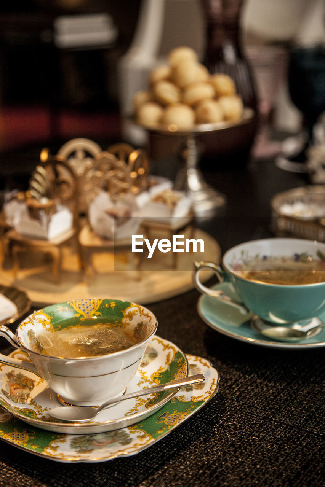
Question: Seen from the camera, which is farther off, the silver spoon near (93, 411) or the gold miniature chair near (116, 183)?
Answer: The gold miniature chair.

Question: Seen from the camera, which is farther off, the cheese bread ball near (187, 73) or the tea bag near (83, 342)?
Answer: The cheese bread ball.

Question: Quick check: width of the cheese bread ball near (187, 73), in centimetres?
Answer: 4.1 centimetres.

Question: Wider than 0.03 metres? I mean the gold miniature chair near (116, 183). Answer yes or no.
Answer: Yes.

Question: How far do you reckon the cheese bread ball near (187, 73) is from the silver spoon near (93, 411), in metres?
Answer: 0.568 metres.

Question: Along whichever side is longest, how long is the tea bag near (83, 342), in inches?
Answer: 2.7 inches.

